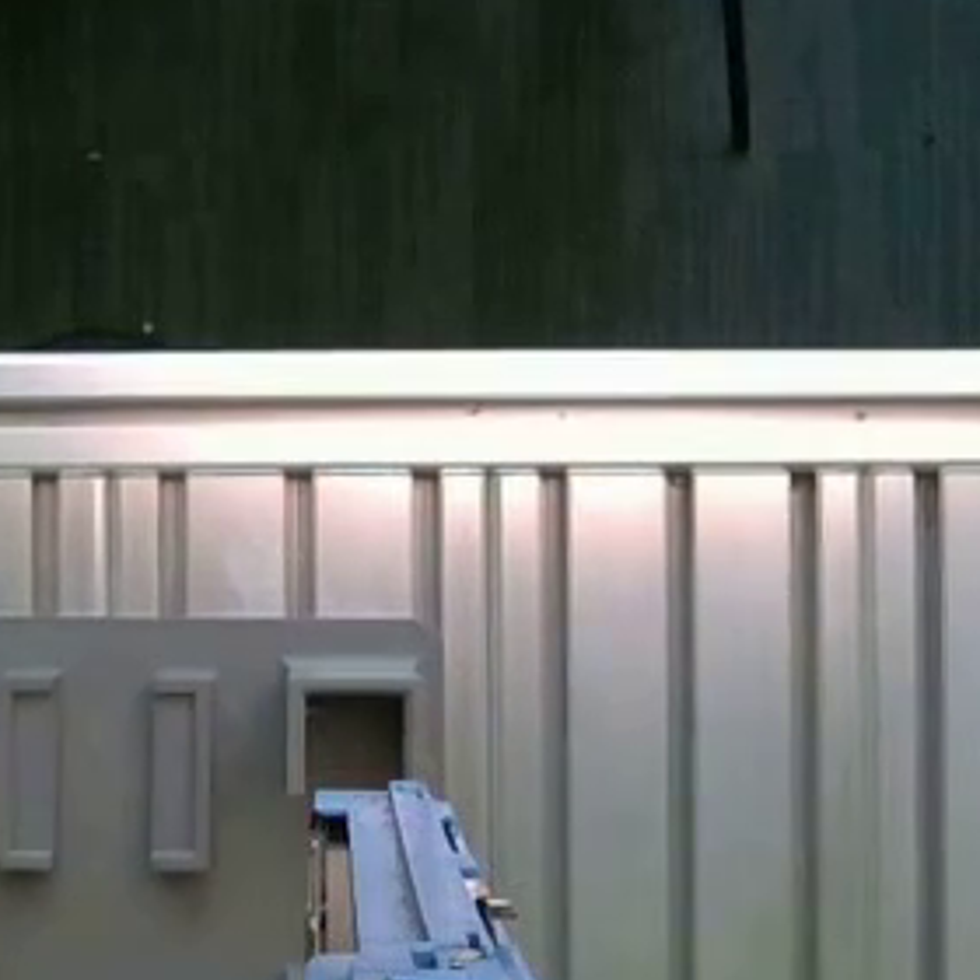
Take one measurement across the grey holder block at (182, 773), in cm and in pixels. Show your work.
Actual span ≈ 6.1 cm
Edges: (182, 670), (182, 873)
Apparent span = 873 - 670 = 203 px
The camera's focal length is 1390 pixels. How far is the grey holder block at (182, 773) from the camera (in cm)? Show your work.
Distance = focal length · actual span / apparent span = 1390 · 6.1 / 203 = 41.8 cm
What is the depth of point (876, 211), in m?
1.272
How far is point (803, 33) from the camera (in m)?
1.274
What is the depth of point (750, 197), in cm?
126.8
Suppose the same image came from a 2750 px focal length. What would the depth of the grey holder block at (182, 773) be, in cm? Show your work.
Distance = focal length · actual span / apparent span = 2750 · 6.1 / 203 = 82.6 cm
